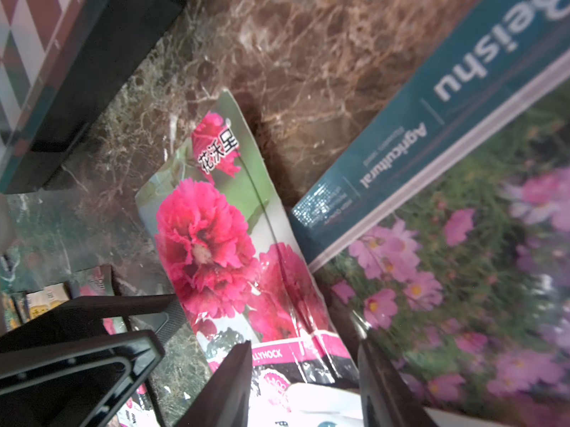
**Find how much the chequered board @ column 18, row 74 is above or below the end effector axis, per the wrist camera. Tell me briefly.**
Target offset 9.7 cm up.

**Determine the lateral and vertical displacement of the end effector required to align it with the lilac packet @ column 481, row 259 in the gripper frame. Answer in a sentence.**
The move is 5.0 cm to the right and 4.8 cm up.

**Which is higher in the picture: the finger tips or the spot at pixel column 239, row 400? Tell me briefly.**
The finger tips are higher in the picture.

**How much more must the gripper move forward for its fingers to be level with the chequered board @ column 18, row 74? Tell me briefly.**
10.5 cm more.

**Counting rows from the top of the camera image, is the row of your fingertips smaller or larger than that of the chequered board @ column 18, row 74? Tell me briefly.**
The row number is larger for the fingertips.

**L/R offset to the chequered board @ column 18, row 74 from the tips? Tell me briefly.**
Something like 17.5 cm to the left.

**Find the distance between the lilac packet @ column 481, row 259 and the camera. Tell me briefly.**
The depth is 6.7 cm.

